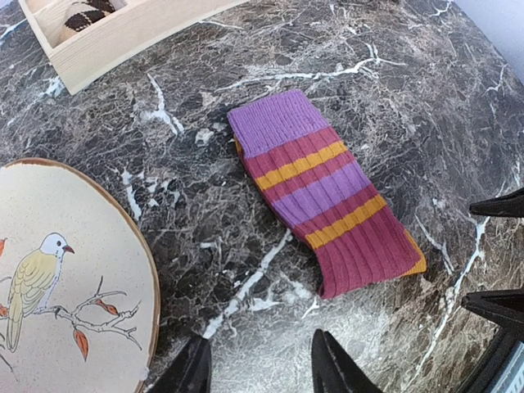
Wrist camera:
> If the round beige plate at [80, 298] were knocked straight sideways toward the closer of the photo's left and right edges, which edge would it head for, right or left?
left
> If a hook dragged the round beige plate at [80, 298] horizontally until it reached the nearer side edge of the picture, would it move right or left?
left
